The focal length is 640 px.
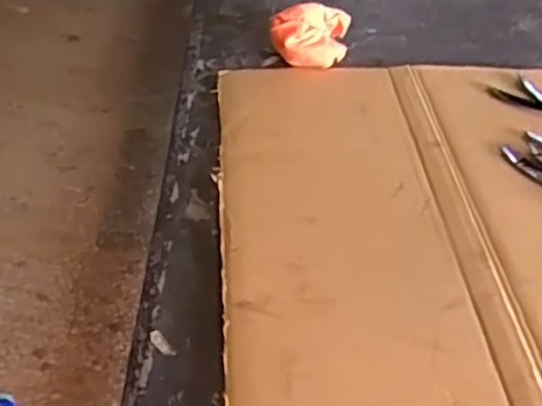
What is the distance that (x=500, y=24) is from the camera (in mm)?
756

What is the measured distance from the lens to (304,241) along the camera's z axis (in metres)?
0.455

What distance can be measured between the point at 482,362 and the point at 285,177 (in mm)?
203

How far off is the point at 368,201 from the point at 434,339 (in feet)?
0.411

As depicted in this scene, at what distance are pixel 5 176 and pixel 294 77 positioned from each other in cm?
134.6

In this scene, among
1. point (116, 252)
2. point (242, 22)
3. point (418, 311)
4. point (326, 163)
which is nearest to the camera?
point (418, 311)

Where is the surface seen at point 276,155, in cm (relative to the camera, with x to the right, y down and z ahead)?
(0.4, -3.9, 52.8)

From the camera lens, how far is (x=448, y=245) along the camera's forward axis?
1.514 ft

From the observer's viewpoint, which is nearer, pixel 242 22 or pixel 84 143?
pixel 242 22

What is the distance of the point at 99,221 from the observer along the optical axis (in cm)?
160.0

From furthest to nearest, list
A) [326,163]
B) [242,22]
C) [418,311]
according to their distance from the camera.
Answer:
[242,22], [326,163], [418,311]

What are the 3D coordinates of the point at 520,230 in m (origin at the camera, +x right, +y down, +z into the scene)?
(0.185, 0.020, 0.477)

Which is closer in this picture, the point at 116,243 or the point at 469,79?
the point at 469,79

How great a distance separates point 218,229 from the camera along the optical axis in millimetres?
470

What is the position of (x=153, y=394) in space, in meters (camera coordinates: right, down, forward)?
(-0.069, 0.112, 0.374)

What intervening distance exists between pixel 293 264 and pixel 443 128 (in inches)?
8.48

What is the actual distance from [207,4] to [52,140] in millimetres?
1187

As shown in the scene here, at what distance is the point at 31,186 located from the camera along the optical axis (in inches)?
67.50

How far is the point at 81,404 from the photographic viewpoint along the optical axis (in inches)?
48.27

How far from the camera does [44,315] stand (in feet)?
4.491

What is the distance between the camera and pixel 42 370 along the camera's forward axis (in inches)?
50.13

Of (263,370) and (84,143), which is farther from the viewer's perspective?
(84,143)

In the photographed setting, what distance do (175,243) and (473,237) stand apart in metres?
0.216
